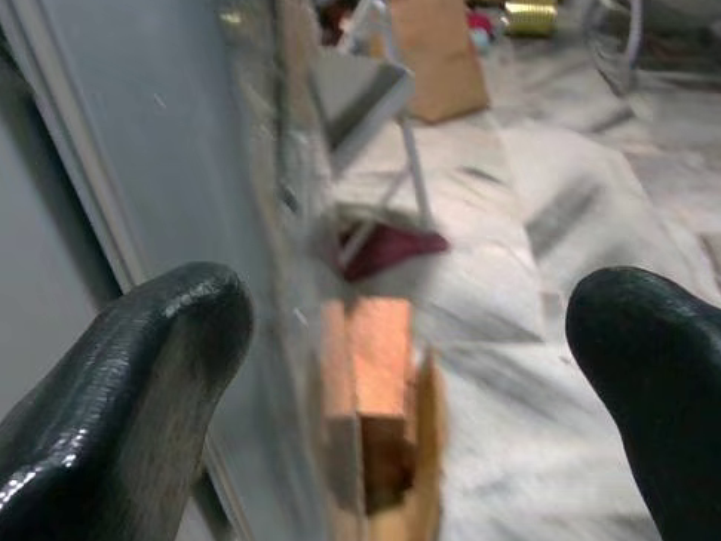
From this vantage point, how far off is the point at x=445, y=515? 839 mm.
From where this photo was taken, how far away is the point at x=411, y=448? 793 mm.
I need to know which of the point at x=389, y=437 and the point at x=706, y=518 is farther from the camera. The point at x=389, y=437.
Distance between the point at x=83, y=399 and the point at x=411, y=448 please 769 mm.
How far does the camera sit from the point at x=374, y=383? 773 mm.
